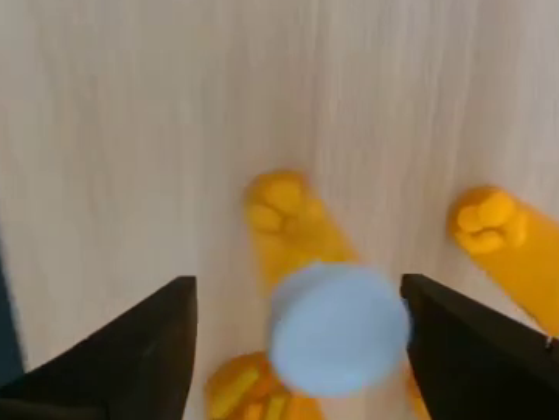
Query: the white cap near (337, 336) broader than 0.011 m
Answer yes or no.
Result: yes
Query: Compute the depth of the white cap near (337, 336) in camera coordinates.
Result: 0.088 m
